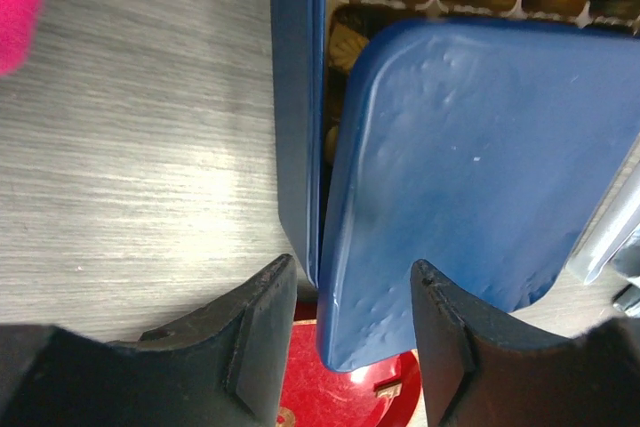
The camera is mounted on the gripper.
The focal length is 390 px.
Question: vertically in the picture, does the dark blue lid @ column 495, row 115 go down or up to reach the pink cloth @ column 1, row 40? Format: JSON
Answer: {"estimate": "up"}

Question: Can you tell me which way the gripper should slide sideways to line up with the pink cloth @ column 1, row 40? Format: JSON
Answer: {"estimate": "left"}

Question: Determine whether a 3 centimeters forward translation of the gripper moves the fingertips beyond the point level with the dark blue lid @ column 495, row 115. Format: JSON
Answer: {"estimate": false}

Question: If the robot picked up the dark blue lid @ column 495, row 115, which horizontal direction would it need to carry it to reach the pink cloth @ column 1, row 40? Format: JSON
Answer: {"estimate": "left"}

